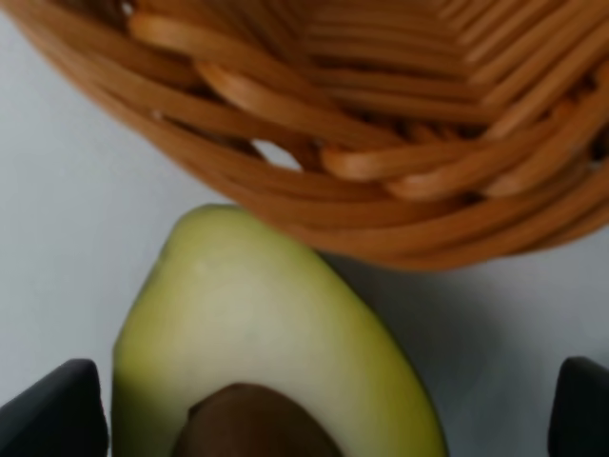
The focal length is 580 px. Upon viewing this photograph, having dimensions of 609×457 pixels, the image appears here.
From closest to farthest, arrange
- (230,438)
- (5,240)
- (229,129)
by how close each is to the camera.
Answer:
(229,129) < (230,438) < (5,240)

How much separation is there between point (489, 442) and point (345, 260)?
0.059 m

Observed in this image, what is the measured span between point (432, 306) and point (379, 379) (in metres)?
0.040

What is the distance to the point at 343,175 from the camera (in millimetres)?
61

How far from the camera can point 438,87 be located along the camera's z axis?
0.071m

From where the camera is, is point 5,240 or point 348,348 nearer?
point 348,348

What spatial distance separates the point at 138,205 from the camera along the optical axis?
131mm

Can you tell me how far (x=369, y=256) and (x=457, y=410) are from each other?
96 mm

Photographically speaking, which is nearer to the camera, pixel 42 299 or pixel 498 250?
pixel 498 250

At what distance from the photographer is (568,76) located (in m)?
0.064

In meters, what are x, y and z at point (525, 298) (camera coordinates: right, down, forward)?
(0.051, 0.016, 0.136)

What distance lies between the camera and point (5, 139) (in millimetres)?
128

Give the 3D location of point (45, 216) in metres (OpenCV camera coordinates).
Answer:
(-0.059, -0.003, 0.132)

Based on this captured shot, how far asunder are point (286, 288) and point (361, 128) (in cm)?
5.1

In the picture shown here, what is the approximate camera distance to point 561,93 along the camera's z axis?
6.4 centimetres

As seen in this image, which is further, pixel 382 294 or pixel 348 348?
pixel 382 294

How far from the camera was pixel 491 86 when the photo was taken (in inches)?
2.82

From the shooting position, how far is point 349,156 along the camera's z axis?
0.060m

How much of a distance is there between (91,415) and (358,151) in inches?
3.45

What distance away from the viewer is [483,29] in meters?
0.079

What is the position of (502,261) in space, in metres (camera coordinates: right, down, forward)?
(0.045, 0.007, 0.134)

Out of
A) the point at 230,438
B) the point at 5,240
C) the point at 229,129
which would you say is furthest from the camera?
the point at 5,240

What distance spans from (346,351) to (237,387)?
2.2 centimetres
